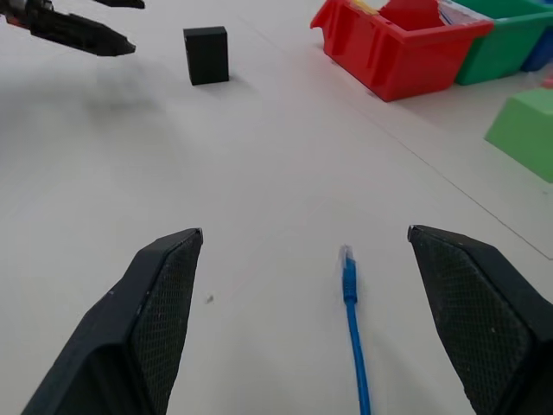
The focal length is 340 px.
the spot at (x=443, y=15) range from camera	38.4 cm.
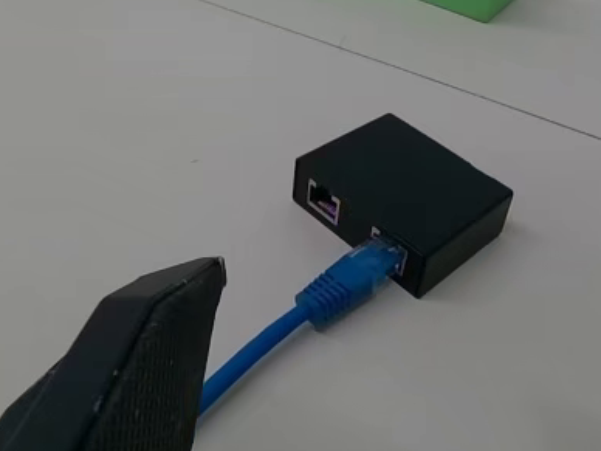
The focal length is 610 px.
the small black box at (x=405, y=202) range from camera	18.0 cm.
